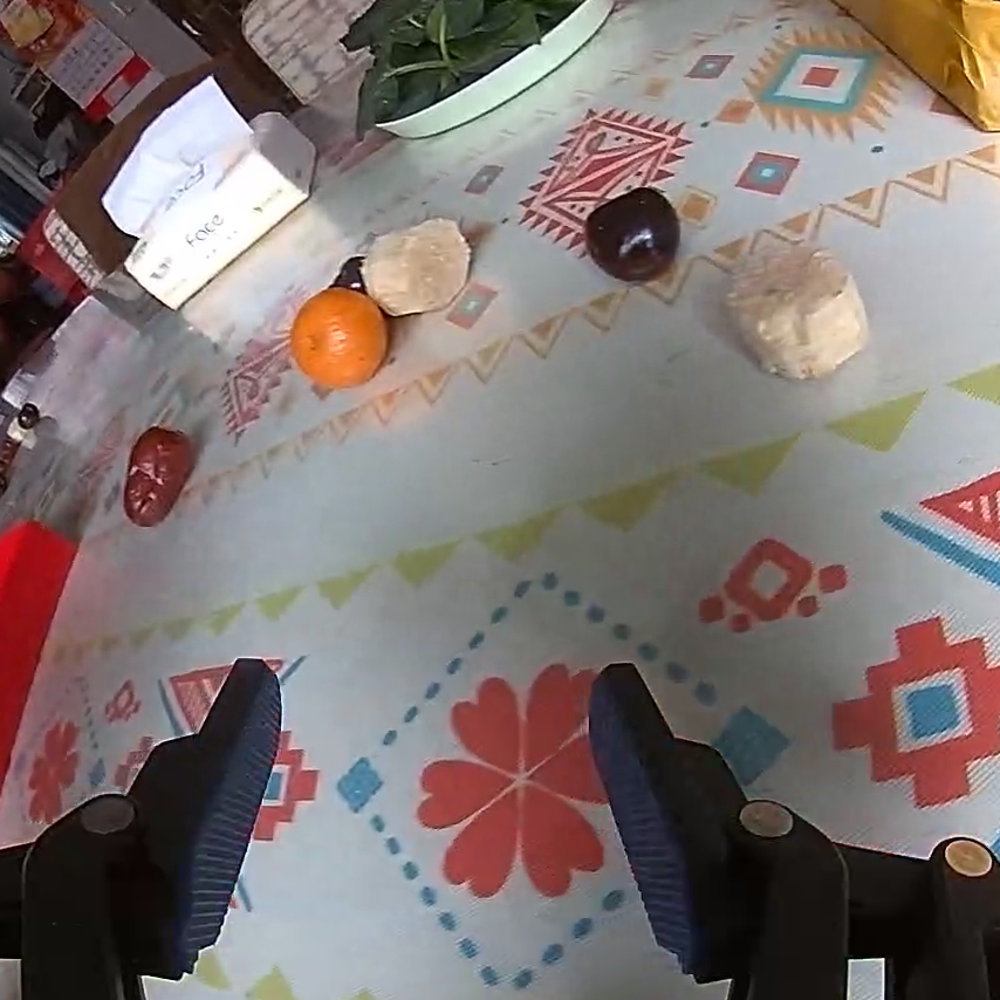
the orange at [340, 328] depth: 24.7 centimeters
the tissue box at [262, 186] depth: 43.0 centimeters
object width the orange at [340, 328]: 3.6 centimeters
